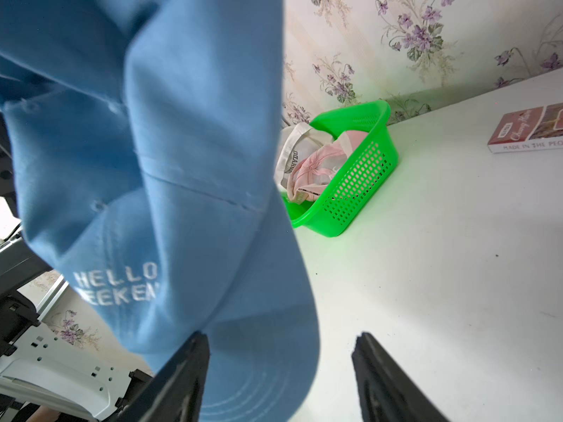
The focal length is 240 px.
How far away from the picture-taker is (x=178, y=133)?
6.8cm

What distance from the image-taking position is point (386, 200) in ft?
1.33

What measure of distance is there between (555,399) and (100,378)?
0.61 m

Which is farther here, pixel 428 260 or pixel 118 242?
pixel 428 260

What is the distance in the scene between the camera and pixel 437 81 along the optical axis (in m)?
0.44

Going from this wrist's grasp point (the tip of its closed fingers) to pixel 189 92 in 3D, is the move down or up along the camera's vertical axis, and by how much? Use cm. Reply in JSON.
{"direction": "up", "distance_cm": 8.0}

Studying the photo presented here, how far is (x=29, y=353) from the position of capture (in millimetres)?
367

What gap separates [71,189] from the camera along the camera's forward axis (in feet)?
0.31

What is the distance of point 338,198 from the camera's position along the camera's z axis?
0.41 m

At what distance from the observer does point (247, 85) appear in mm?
61

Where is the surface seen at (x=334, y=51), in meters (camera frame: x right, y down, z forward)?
(0.118, -0.332, 0.529)

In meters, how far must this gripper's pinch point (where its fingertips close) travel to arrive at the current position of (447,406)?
0.21

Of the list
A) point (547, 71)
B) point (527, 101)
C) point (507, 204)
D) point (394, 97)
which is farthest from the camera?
point (394, 97)

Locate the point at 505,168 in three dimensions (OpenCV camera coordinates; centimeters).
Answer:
(26.2, -4.6, 28.3)

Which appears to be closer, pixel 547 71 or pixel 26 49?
pixel 26 49

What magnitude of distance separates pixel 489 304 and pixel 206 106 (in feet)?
0.94

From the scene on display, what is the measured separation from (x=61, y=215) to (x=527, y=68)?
0.55 meters

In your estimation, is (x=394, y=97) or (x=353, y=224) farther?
(x=394, y=97)

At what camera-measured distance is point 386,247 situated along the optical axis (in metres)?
0.35

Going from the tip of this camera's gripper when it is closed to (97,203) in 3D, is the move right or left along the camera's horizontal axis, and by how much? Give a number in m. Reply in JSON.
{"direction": "left", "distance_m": 0.072}

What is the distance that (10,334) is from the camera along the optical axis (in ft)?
1.18

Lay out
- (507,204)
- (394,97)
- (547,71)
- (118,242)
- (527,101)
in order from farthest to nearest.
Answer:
1. (394,97)
2. (547,71)
3. (527,101)
4. (507,204)
5. (118,242)

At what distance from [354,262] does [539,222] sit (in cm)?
21.2

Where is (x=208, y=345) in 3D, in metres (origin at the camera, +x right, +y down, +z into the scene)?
(-0.030, 0.052, 0.097)

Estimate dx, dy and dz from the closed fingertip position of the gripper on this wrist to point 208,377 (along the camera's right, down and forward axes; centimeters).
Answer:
(-2.9, 1.6, 0.5)

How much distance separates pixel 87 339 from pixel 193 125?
92.8 centimetres

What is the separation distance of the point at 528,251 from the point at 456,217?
0.258 feet
